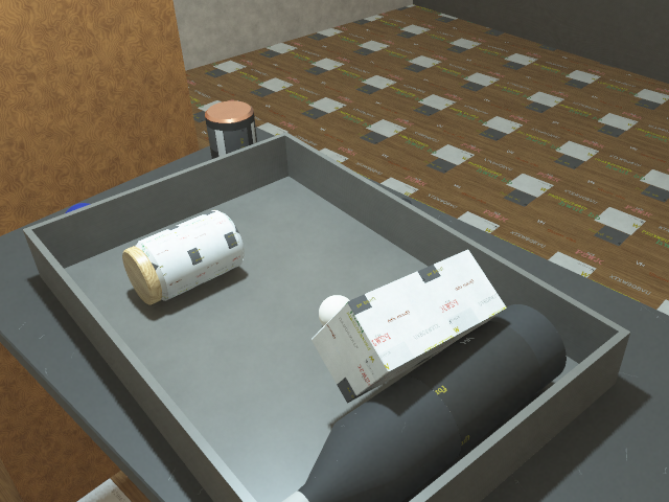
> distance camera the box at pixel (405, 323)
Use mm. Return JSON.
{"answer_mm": 603}
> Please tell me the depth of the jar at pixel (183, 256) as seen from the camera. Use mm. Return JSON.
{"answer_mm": 821}
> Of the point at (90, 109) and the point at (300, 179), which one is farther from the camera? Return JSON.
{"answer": "point at (90, 109)"}
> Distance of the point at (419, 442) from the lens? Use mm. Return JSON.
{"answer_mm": 576}
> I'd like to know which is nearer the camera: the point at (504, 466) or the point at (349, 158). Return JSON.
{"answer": "point at (504, 466)"}
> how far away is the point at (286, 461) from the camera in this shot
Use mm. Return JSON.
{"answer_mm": 656}
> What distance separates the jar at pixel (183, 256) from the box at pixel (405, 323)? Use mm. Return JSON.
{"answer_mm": 331}
